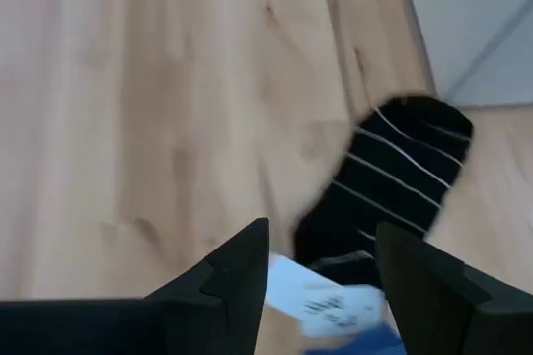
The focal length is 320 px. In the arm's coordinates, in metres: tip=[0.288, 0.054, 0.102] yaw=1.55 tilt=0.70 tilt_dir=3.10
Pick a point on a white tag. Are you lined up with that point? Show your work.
White tag: pixel (322, 295)
Where the gripper would land if lowered straight down: (307, 261)
Error right in the picture ≈ 0.008 m
Error up in the picture ≈ -0.021 m
Picture right, in the arm's axes = (cos(yaw), sin(yaw)) = (cos(1.55), sin(1.55)) = (0.021, 1.000)
Picture up, in the arm's axes = (-sin(yaw), cos(yaw)) = (-1.000, 0.021)
Move = error right × picture right + error up × picture up = 0.008 × (0.021, 1.000) + (-0.021) × (-1.000, 0.021) = (0.021, 0.008) m
Goal = tip + move = (0.288, 0.054) + (0.021, 0.008) = (0.309, 0.062) m
Distance to move = √(0.021² + 0.008²) = 0.022 m
Lined up (within 0.02 m)? 0.022 ≥ 0.02, so no
